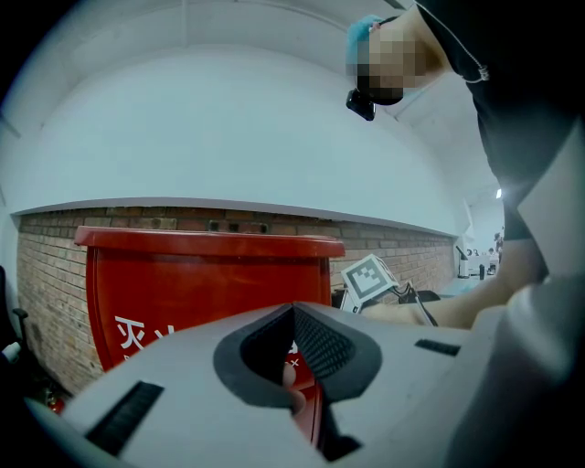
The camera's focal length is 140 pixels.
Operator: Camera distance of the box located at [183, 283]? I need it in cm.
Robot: 10.9 cm
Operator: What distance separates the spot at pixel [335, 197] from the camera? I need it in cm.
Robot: 51.0 cm
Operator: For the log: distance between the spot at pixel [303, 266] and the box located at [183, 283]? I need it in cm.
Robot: 12.6 cm
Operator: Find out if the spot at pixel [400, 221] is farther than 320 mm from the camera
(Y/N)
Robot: Y
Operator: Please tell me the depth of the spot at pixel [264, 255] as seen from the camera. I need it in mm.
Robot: 134 mm
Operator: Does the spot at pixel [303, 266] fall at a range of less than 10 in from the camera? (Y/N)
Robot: Y
